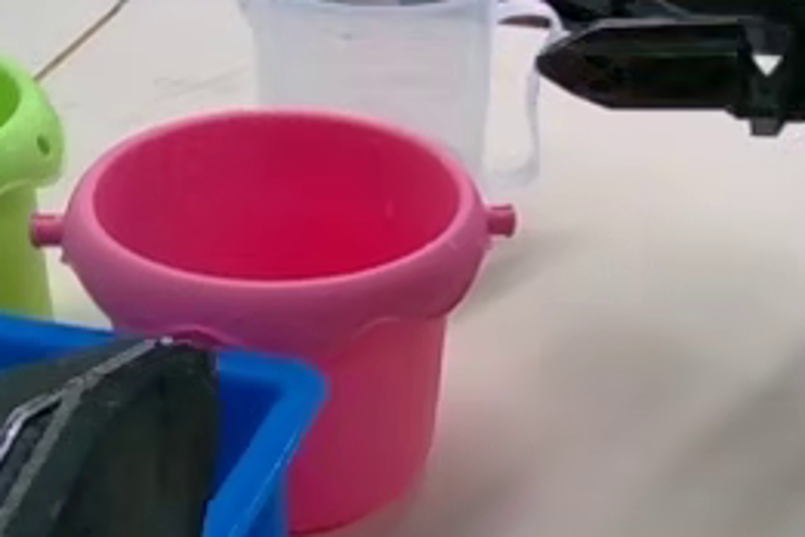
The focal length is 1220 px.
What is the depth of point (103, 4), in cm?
66.0
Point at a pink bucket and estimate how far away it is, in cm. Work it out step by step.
Position in the image: (316, 236)
Edges: (180, 124), (436, 408)
Span in the image = √((436 - 180)² + (408 - 124)²) = 382 px
Physical span ≈ 11.1 cm
Depth = focal length · physical span / span in the image = 1220 · 11.1 / 382 = 35.5 cm
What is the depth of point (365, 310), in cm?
28.8
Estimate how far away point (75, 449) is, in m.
0.069
